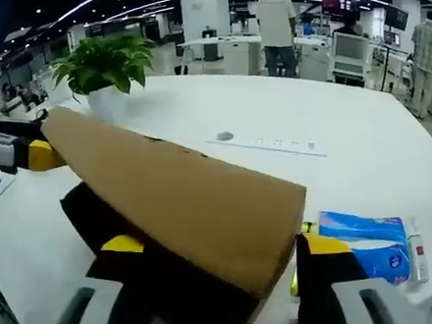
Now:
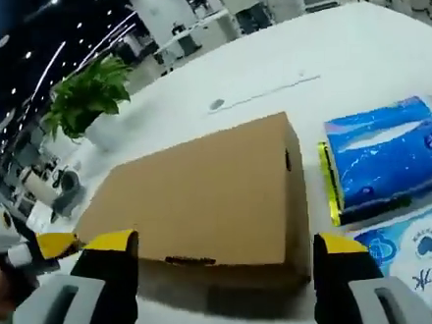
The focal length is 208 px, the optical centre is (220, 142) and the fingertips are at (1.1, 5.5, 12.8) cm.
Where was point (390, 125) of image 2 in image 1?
[369, 236]
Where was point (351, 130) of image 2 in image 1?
[340, 229]
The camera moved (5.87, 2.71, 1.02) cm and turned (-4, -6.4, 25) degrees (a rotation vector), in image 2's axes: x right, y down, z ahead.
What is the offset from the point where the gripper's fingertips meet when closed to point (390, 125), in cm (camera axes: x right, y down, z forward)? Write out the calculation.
In image 1: (369, 236)
Lens distortion: too large to triangulate
Depth by eye ≈ 15.3 cm
Right of the camera ≈ 16.7 cm
Down from the camera ≈ -1.7 cm
From the fingertips = (right, down, depth) − fingertips = (16.7, -1.7, 15.3) − (1.1, 5.5, 12.8) = (15.6, -7.2, 2.5) cm
Between the fingers? no
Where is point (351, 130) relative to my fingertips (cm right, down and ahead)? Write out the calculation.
In image 1: (340, 229)
Lens distortion: too large to triangulate
Depth by eye ≈ 17.7 cm
Right of the camera ≈ 13.1 cm
Down from the camera ≈ -1.3 cm
From the fingertips = (right, down, depth) − fingertips = (13.1, -1.3, 17.7) − (1.1, 5.5, 12.8) = (12.0, -6.8, 4.9) cm
Between the fingers? no
